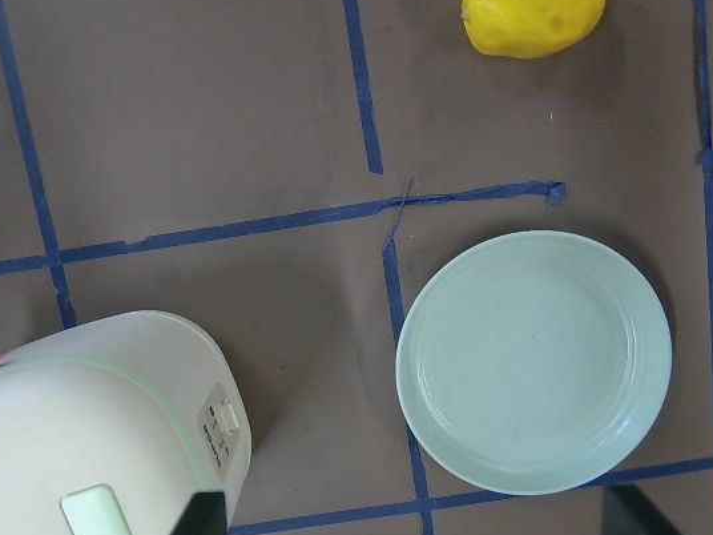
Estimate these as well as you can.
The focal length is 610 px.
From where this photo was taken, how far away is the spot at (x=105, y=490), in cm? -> 28.9 centimetres
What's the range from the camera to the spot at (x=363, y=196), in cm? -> 44.6 centimetres
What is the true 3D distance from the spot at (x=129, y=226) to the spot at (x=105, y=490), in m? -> 0.217 metres
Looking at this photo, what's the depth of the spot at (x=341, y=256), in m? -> 0.454 metres
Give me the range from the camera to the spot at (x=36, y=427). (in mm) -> 286 millimetres
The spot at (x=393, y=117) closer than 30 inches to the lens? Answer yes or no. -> yes
